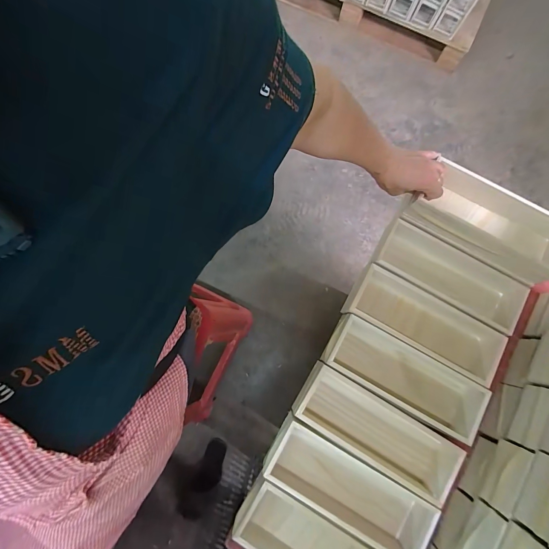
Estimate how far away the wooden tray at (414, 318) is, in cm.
56.3
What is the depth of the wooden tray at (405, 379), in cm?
54.6
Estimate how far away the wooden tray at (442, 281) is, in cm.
58.6
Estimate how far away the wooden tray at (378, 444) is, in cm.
53.1
